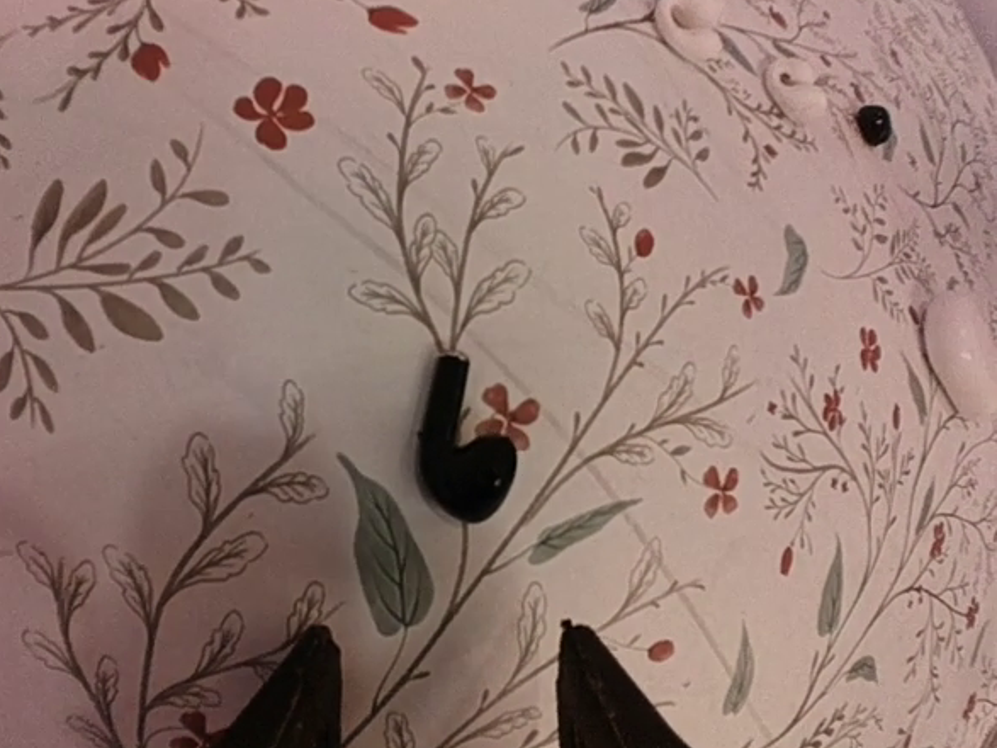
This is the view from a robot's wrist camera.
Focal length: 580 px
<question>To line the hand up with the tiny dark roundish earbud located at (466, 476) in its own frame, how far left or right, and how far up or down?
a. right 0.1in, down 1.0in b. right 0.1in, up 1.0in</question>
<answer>b</answer>
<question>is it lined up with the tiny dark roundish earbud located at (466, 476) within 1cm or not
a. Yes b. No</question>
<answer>b</answer>
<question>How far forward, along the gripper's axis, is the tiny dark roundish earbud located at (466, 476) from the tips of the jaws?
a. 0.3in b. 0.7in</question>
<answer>b</answer>
